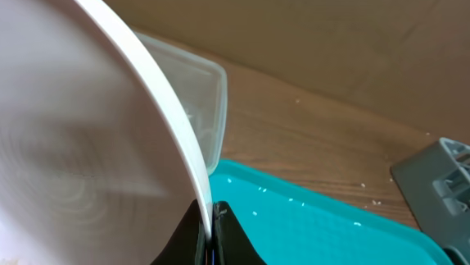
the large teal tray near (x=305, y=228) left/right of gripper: right
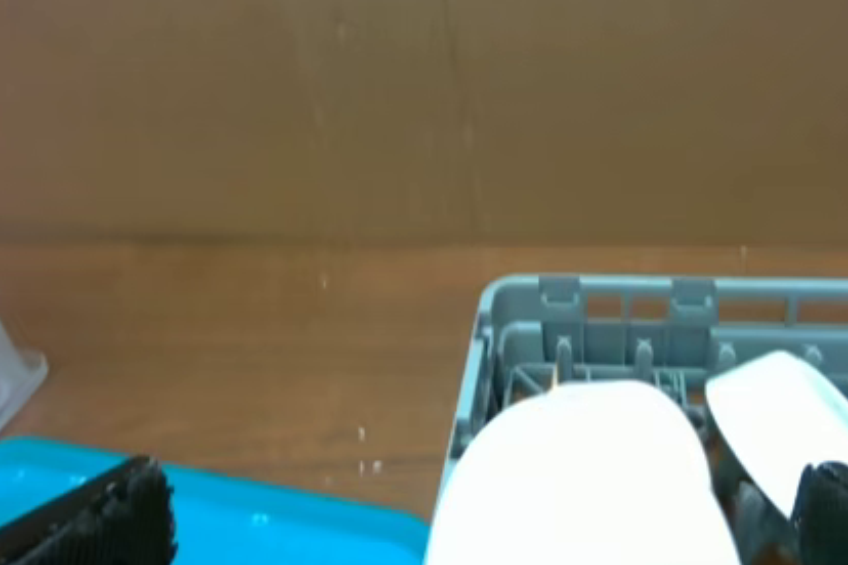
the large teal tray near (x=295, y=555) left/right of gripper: left
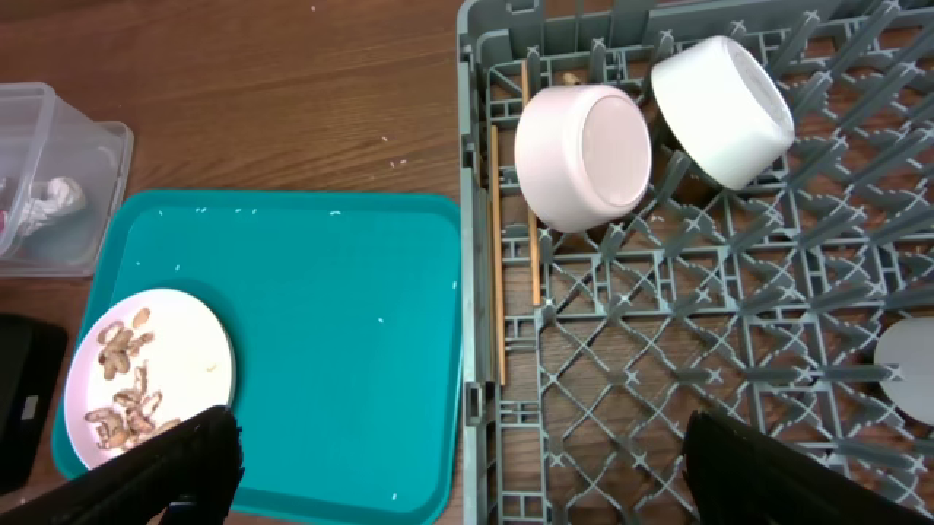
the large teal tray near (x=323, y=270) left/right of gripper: left
